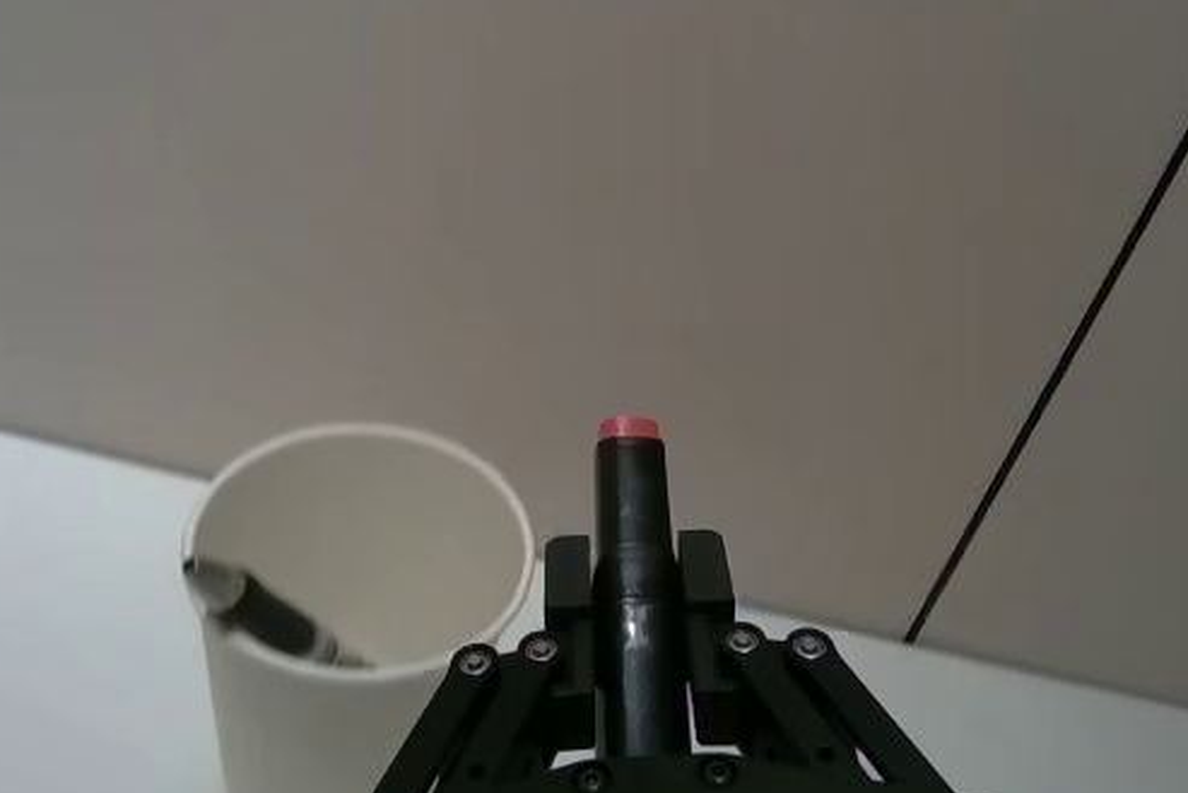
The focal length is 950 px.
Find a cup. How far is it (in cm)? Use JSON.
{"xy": [338, 680], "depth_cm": 21.7}
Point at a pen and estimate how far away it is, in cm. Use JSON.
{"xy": [622, 517], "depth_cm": 16.8}
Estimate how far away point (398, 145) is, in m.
0.327
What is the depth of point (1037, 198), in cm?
30.9
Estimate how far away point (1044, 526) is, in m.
0.381
